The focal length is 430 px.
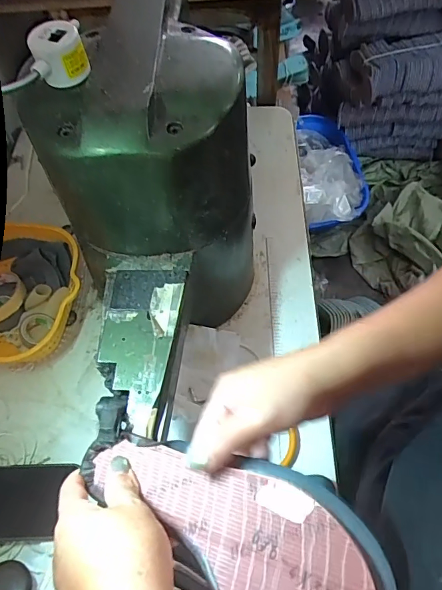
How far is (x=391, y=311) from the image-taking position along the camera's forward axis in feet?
1.045

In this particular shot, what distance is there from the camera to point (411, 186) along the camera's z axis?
61.89 inches

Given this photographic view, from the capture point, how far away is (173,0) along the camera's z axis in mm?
444

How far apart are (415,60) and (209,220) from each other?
1.308 m

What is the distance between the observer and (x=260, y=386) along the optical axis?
0.302 m

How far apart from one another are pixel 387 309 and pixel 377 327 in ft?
0.068

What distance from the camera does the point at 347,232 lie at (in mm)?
1536

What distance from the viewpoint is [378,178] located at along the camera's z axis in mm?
1641

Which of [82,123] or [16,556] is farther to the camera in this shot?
[16,556]

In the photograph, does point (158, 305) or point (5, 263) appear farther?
point (5, 263)

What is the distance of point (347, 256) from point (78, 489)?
136.2cm

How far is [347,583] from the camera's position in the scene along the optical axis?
0.825ft

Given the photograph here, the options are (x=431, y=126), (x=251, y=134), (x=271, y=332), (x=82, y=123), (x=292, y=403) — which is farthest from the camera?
(x=431, y=126)

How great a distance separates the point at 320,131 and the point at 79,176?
1421 mm

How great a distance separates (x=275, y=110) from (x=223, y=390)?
658 millimetres

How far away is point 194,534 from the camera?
288mm

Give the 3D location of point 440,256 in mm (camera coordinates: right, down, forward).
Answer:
(706, -125, 1376)

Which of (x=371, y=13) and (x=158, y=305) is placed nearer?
(x=158, y=305)

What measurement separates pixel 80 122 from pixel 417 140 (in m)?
1.596

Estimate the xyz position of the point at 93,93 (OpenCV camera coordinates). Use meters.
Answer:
(-0.103, -0.163, 0.345)

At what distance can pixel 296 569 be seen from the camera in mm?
259

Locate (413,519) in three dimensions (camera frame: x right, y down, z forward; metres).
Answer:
(0.123, 0.143, 0.273)

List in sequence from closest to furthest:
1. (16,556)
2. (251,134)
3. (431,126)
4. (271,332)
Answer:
(16,556), (271,332), (251,134), (431,126)
